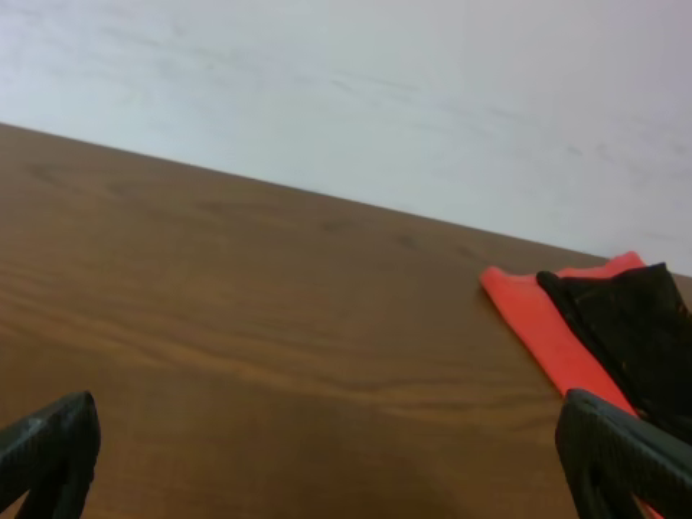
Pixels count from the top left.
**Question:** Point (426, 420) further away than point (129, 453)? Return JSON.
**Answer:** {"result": true}

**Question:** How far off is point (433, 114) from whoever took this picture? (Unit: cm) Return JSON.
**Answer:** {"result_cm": 56.6}

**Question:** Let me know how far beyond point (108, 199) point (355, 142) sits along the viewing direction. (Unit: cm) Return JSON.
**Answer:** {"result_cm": 11.0}

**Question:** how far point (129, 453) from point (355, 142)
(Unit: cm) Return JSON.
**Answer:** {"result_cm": 43.7}

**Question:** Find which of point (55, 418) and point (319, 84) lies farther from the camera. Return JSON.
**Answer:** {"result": "point (319, 84)"}

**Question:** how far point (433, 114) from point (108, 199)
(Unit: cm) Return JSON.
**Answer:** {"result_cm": 37.9}

